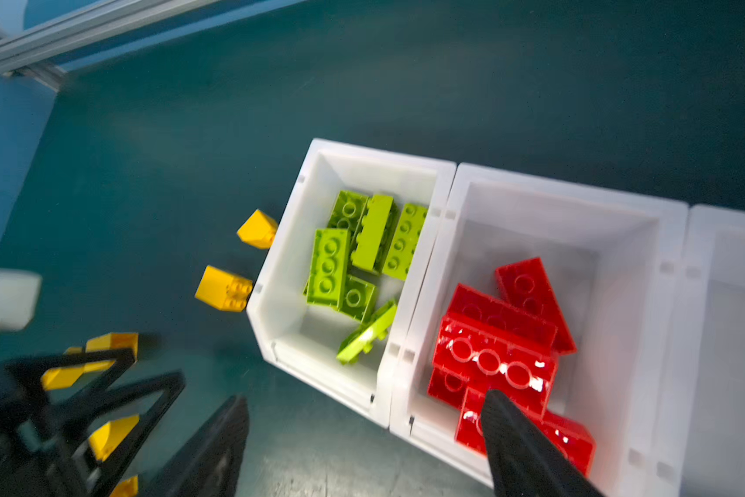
Q: If the arm picks up objects in order from the right of the image to the left, which does it grab first, the red lego at (x=484, y=308) or the yellow lego at (x=225, y=290)?
A: the red lego
Q: To swap the red lego at (x=484, y=308) and the yellow lego at (x=225, y=290), which way should someone at the camera slide the yellow lego at (x=225, y=290), left or right?
A: right
Q: Is it correct to say that the red lego at (x=484, y=308) sits nearer to the camera than the yellow lego at (x=225, y=290)?
A: yes
